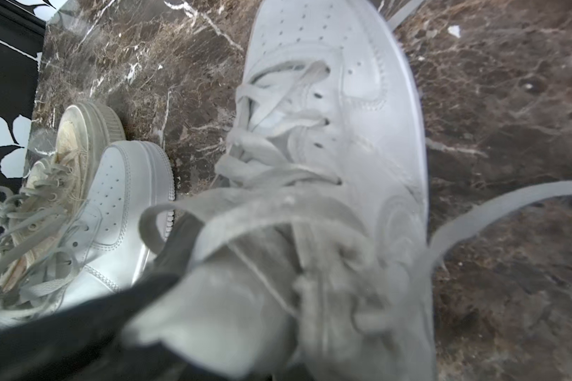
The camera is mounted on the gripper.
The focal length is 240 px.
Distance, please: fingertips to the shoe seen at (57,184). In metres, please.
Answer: 0.290
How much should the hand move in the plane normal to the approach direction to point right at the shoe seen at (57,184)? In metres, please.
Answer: left: 0.233, down: 0.029
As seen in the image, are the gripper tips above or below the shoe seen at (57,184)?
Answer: below
